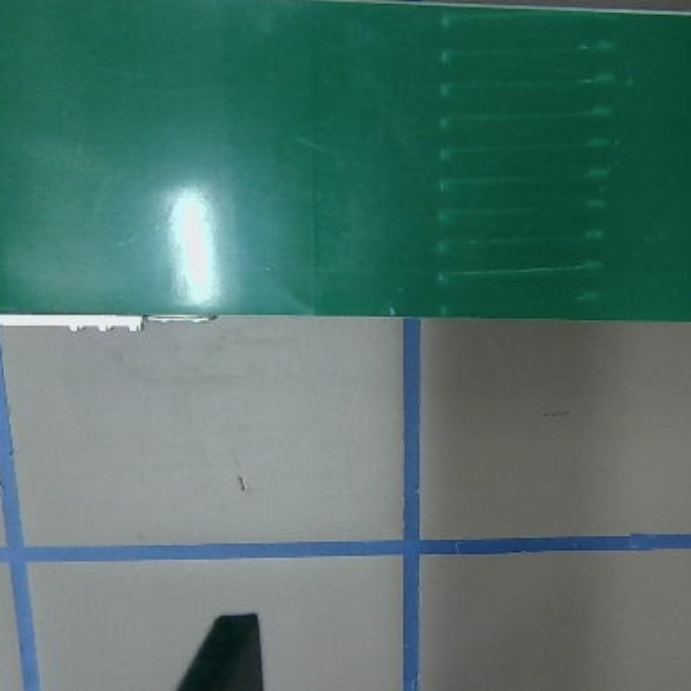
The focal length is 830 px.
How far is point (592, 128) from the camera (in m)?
0.405
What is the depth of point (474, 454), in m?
0.510
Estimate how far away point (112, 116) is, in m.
0.392
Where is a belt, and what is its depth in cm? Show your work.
Location: (475, 157)
Opposite edges: (480, 318), (484, 8)
Size in pixels = √((484 - 480)² + (318 - 8)²) = 310 px
Actual size ≈ 14.8 cm
Distance from the camera = focal length · actual size / size in pixels = 830 · 14.8 / 310 = 39.6 cm
